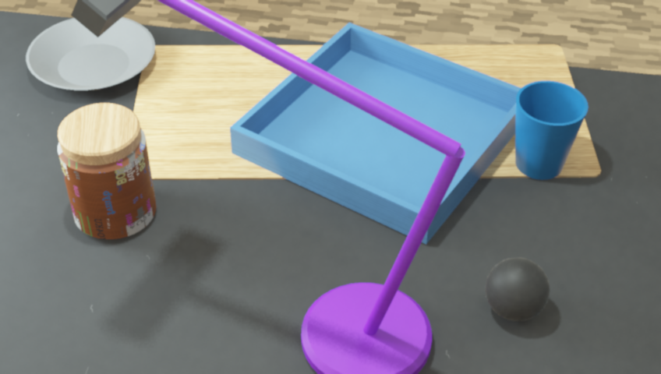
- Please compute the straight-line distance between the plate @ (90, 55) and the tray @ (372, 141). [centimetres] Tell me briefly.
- The estimated distance from the tray @ (372, 141) to the plate @ (90, 55) is 36.3 cm.
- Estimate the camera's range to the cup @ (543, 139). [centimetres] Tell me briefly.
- From the lens, the cup @ (543, 139) is about 97.8 cm away.
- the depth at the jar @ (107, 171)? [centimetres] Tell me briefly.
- The estimated depth of the jar @ (107, 171) from the camera is 89.5 cm.
